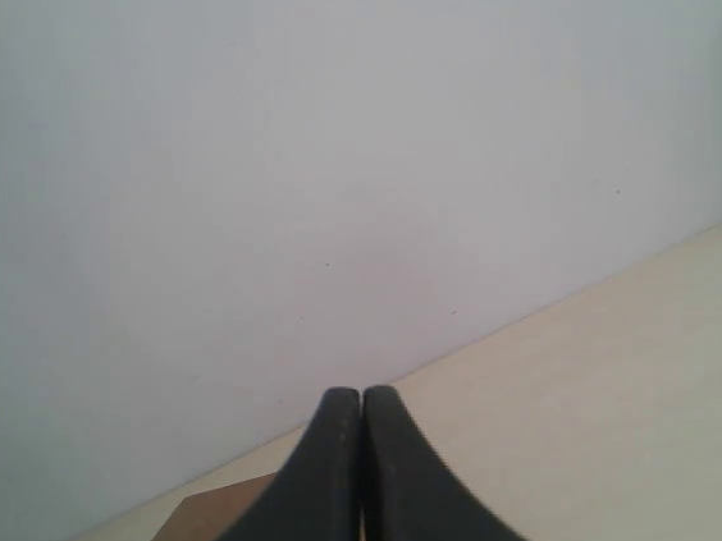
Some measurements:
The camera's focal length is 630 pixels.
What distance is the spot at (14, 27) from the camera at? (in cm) 56.8 cm
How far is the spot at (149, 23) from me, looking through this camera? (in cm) 56.5 cm
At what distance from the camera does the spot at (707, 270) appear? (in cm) 58.9 cm
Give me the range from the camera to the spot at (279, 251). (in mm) 667 mm
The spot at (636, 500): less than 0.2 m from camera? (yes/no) no
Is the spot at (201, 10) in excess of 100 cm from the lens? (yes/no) no
